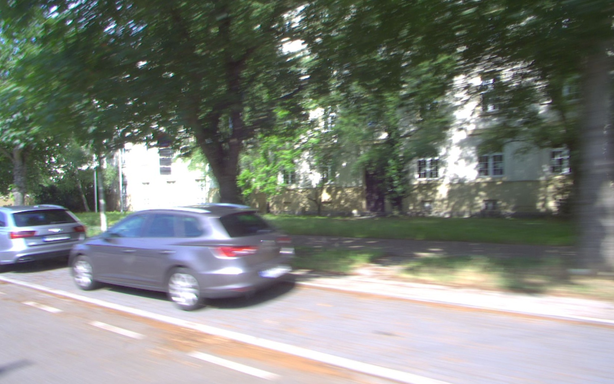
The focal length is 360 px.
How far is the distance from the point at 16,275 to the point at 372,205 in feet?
76.0

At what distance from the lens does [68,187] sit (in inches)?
1483

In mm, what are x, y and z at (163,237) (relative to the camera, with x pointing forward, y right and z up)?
(5532, -2178, -665)

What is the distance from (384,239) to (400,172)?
1221 cm

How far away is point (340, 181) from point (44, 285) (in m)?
23.7

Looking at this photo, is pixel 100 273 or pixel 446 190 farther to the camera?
pixel 446 190

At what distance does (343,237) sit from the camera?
40.4 ft

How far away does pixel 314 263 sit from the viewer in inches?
306

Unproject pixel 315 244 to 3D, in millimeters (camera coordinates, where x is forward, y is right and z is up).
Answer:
(10790, 268, -1505)

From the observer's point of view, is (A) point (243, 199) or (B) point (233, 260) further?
(A) point (243, 199)

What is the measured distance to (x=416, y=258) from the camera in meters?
8.13

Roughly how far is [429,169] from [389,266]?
64.5ft

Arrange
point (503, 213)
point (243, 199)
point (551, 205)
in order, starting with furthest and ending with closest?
point (243, 199) → point (503, 213) → point (551, 205)

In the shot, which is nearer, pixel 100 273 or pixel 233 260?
pixel 233 260

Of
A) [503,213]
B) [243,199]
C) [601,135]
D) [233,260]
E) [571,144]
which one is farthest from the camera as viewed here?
[243,199]

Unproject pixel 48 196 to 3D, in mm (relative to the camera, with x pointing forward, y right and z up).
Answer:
(42096, -29551, -464)

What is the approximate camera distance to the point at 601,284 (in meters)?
5.36

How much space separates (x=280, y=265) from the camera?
18.2 ft

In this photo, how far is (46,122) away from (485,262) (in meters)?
8.61

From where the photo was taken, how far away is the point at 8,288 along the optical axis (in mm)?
6779

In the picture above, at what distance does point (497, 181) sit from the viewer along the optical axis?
2302 centimetres

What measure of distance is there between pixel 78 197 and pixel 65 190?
2.37m

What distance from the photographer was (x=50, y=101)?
687 cm
